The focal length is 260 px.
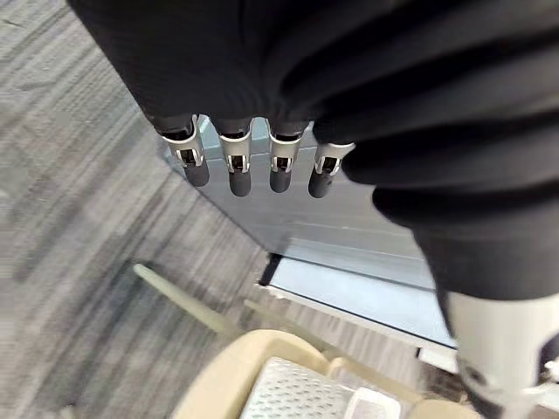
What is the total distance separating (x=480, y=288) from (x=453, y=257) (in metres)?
0.015

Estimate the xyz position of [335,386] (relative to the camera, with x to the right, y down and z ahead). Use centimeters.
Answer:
(5.7, 19.6, 30.9)

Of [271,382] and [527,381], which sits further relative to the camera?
[271,382]

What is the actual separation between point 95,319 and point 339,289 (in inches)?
24.64

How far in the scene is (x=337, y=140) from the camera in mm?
71

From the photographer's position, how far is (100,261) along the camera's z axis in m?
0.602

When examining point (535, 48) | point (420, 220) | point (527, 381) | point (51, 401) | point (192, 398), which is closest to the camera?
point (535, 48)

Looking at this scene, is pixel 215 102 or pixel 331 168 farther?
pixel 331 168

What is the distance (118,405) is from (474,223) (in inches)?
35.02

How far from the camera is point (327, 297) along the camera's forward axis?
2.638ft

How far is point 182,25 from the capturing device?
1.98 inches

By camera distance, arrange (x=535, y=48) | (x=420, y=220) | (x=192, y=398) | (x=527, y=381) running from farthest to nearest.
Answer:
1. (x=192, y=398)
2. (x=527, y=381)
3. (x=420, y=220)
4. (x=535, y=48)

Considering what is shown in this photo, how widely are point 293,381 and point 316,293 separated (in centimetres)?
50.1

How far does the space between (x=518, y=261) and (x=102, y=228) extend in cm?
71.1

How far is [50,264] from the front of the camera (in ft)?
1.760

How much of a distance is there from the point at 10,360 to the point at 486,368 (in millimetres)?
766

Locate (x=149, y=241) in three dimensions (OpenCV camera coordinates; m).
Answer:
(-0.350, 0.059, 0.676)

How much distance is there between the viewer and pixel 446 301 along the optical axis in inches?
3.74

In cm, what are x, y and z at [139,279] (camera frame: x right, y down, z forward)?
(-37.2, 15.5, 66.8)

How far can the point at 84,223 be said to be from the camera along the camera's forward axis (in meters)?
0.570

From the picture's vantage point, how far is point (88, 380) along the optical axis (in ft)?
1.989

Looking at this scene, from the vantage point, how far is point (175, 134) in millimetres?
120
